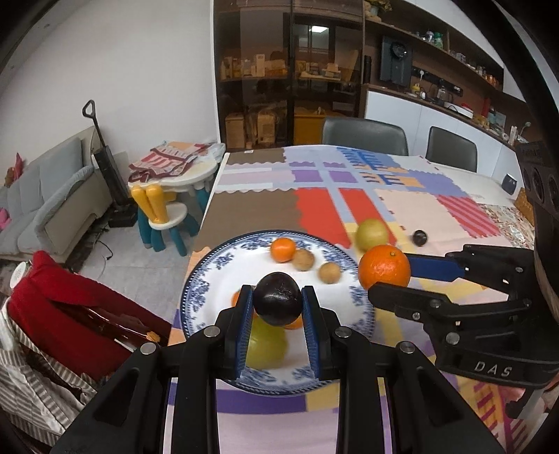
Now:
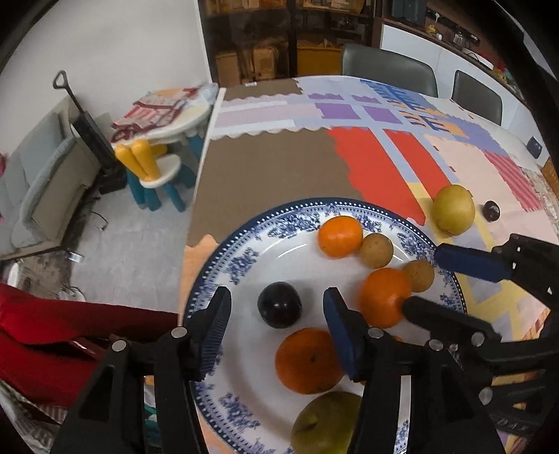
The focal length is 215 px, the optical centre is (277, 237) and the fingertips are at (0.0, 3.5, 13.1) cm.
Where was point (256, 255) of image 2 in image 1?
[233, 256]
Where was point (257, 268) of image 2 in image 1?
[232, 263]
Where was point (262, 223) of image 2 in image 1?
[238, 241]
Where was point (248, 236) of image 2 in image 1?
[229, 247]
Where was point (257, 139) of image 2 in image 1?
[245, 195]
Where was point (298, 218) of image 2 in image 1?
[260, 239]
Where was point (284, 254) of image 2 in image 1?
[249, 258]
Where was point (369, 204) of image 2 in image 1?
[306, 234]
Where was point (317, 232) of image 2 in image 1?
[269, 247]
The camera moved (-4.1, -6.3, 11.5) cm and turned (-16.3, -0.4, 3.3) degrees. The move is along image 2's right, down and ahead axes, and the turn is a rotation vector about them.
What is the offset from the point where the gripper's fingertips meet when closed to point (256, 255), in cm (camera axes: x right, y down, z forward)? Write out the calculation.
In image 1: (233, 256)
Lens distortion: small
Without the rotation = (233, 256) rotated by (16.3, 0.4, -3.3) degrees = (233, 197)
Disparity in y = 197 − 255 = -58 px
Pixels from centre = 197 − 237 = -40 px
Depth = (focal length × move down − pixels from centre × move ahead) / disparity = (215 × (-6.3) − (-40) × 11.5) / (-58) = (-1354.5 − (-460)) / (-58) = -894.5 / (-58) = 15.4 cm
Right of the camera = (x − centre x) × depth / focal length = (256 − 277) × 15.4 / 215 = -1.5 cm
Down from the camera = (y − centre y) × depth / focal length = (255 − 237) × 15.4 / 215 = 1.3 cm
From the fingertips = (right, down, depth) − fingertips = (-1.5, 1.3, 15.4) − (0.0, 3.5, 13.1) = (-1.5, -2.2, 2.3) cm
Would closing now pinch that exact spot? no
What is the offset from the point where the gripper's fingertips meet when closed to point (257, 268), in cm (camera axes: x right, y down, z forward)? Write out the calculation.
In image 1: (232, 263)
Lens distortion: small
Without the rotation = (232, 263) rotated by (16.3, 0.4, -3.3) degrees = (233, 204)
Disparity in y = 204 − 268 = -64 px
Pixels from centre = 204 − 237 = -33 px
Depth = (focal length × move down − pixels from centre × move ahead) / disparity = (215 × (-6.3) − (-33) × 11.5) / (-64) = (-1354.5 − (-379.5)) / (-64) = -975 / (-64) = 15.2 cm
Right of the camera = (x − centre x) × depth / focal length = (257 − 277) × 15.2 / 215 = -1.4 cm
Down from the camera = (y − centre y) × depth / focal length = (268 − 237) × 15.2 / 215 = 2.2 cm
From the fingertips = (right, down, depth) − fingertips = (-1.4, 2.2, 15.2) − (0.0, 3.5, 13.1) = (-1.4, -1.3, 2.1) cm
Would closing now pinch that exact spot? no
